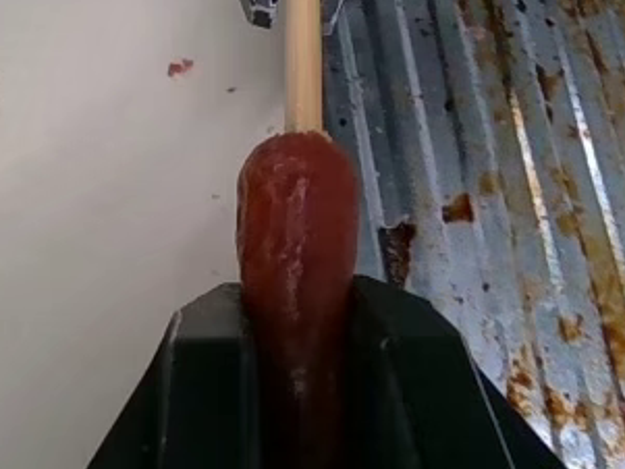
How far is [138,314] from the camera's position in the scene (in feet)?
0.497

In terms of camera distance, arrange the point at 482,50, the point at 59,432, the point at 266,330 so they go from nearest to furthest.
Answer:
the point at 266,330 < the point at 59,432 < the point at 482,50

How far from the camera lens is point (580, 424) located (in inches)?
5.79

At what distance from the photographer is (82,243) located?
0.155 meters

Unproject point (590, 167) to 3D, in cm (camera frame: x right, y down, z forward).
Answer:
(5.5, -1.4, 16.7)

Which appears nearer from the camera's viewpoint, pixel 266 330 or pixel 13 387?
pixel 266 330

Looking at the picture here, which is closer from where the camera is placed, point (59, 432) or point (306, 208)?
point (306, 208)

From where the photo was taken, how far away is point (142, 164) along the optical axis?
16.2cm

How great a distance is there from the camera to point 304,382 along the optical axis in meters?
0.084

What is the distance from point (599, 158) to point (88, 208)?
10.2 cm

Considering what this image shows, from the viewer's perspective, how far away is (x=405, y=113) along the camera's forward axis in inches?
6.58

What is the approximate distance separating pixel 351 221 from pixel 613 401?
8.3cm

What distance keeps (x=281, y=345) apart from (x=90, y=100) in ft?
0.330

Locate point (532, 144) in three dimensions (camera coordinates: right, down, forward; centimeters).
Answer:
(4.4, -1.8, 16.8)

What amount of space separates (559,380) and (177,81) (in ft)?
0.310

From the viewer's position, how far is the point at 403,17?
175mm

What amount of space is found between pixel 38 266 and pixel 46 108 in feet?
0.113

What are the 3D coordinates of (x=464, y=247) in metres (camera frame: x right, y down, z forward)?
(0.029, 0.003, 0.158)

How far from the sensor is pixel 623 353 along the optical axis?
6.02 inches

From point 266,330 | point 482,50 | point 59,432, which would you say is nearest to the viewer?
point 266,330

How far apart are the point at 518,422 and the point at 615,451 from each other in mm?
84

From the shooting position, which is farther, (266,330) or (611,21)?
(611,21)

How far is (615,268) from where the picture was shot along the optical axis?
0.522 feet
